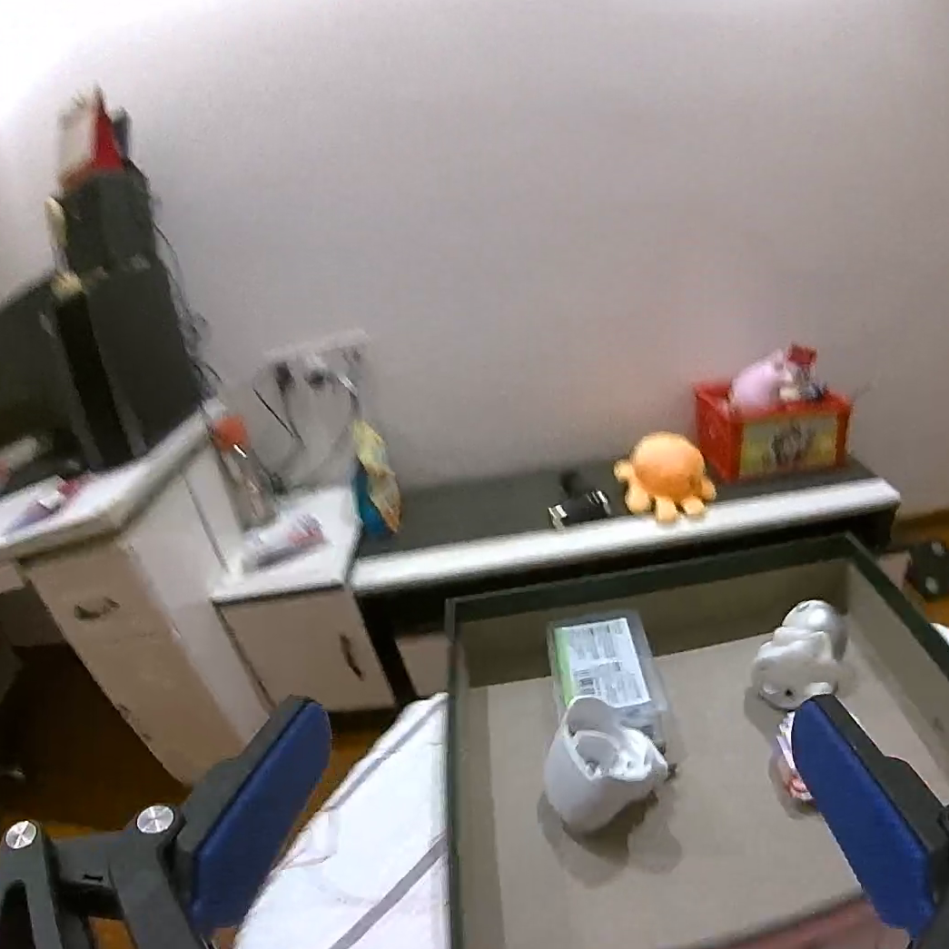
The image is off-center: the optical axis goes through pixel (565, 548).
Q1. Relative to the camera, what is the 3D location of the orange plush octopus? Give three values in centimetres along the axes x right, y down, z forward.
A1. (21.2, -11.7, 105.7)

